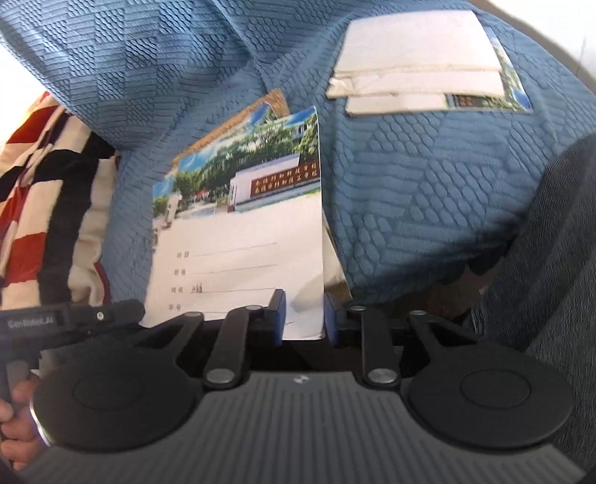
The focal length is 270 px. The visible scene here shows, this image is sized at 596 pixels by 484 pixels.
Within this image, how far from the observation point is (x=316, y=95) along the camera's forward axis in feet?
0.94

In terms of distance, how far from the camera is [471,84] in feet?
0.66

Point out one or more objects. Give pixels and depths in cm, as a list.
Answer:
- top booklet (238, 238): 23.0 cm
- blue cover (428, 194): 19.3 cm

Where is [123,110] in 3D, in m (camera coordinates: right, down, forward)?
(-0.328, -0.222, 0.396)

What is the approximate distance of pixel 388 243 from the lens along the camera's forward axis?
193 mm

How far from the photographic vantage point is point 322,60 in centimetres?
30.8

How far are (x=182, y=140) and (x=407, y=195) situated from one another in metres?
0.35

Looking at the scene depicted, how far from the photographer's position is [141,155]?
43.9 cm

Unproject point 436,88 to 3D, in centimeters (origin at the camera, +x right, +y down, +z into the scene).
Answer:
(12.9, -13.7, 21.9)

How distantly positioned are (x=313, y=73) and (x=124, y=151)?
15.45 inches

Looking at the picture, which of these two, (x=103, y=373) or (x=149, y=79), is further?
(x=149, y=79)

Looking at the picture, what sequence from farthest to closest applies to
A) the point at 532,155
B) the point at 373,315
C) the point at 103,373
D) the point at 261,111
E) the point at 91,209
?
the point at 91,209
the point at 261,111
the point at 532,155
the point at 373,315
the point at 103,373

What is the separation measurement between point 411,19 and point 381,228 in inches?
12.19

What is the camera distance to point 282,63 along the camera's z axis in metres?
0.35

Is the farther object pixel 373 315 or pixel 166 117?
pixel 166 117

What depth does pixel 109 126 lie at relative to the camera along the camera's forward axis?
0.41m

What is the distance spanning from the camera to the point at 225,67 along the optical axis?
38.5 centimetres

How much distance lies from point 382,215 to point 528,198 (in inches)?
4.57
